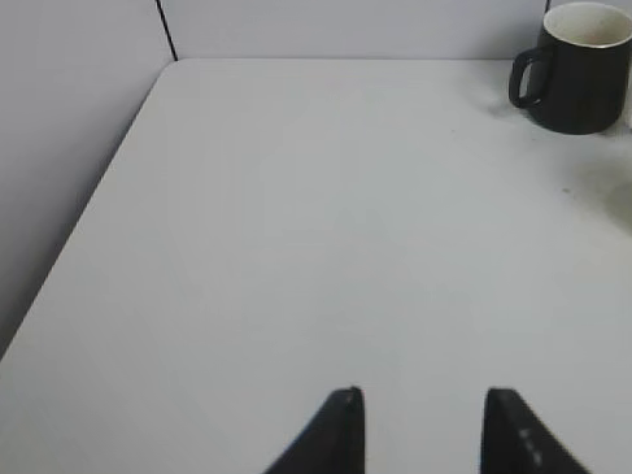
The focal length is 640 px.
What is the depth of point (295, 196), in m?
0.531
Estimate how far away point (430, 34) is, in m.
0.667
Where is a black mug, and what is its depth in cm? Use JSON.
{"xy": [582, 57], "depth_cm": 53.8}
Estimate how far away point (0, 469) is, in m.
0.366
